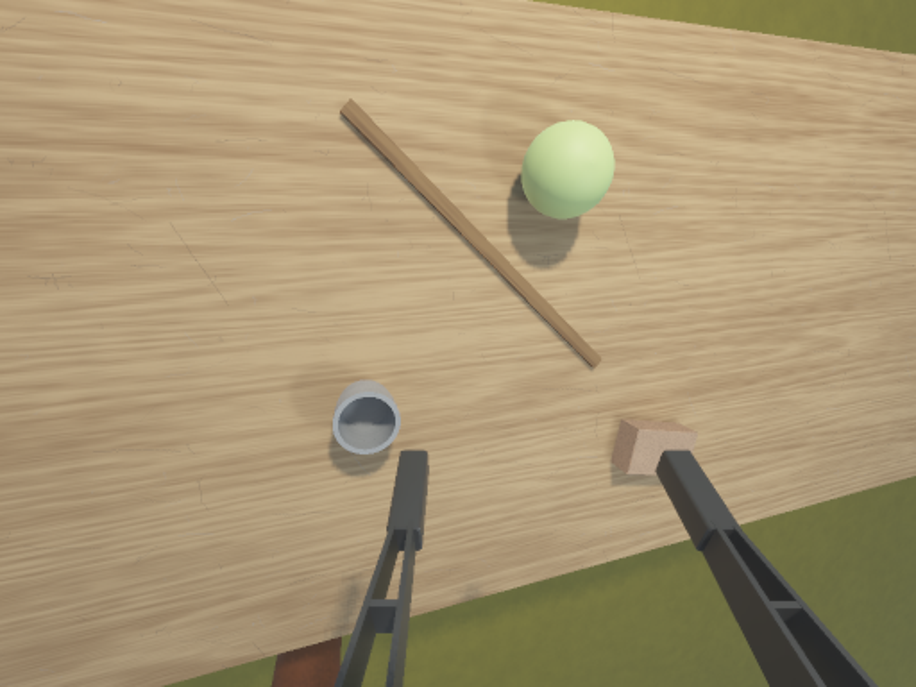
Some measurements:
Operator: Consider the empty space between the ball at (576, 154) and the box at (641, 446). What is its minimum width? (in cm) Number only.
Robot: 20.9
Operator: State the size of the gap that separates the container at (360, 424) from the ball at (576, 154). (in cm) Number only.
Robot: 18.0
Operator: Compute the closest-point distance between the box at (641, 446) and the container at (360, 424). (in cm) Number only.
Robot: 23.0
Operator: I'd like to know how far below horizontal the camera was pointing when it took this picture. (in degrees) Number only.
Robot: 70
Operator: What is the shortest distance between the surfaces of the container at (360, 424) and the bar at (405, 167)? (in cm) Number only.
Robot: 13.3
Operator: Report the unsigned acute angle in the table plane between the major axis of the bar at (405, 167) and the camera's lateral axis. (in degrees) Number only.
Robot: 43
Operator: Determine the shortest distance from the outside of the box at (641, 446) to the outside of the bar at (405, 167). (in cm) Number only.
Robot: 6.9
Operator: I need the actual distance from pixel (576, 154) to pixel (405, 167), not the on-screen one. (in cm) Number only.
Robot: 12.1
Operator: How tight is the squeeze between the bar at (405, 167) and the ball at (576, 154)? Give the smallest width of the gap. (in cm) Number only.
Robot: 4.2
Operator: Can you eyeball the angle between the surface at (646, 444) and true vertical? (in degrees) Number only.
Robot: 89
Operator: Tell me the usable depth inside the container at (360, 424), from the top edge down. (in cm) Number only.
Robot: 3.5
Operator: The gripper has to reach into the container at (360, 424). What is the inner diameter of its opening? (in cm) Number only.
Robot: 4.1
